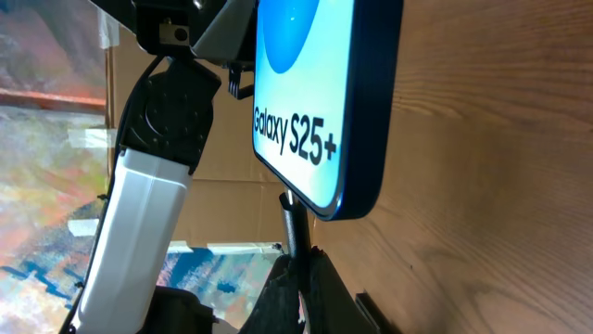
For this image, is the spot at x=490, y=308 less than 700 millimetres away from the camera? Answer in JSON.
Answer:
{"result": true}
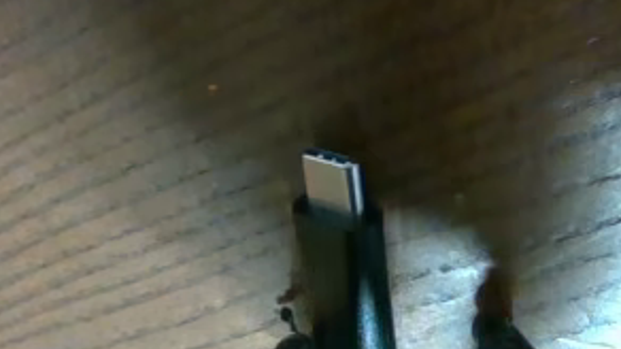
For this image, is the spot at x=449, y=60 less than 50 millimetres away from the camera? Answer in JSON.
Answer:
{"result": false}
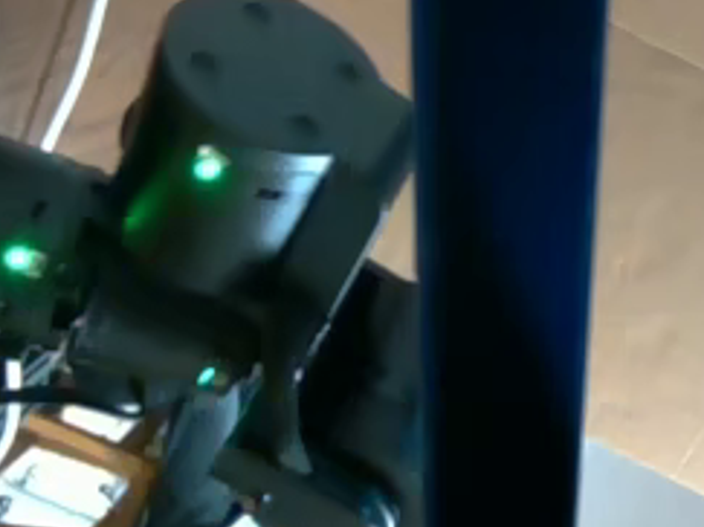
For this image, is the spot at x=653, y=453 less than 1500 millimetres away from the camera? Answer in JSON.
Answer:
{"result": true}
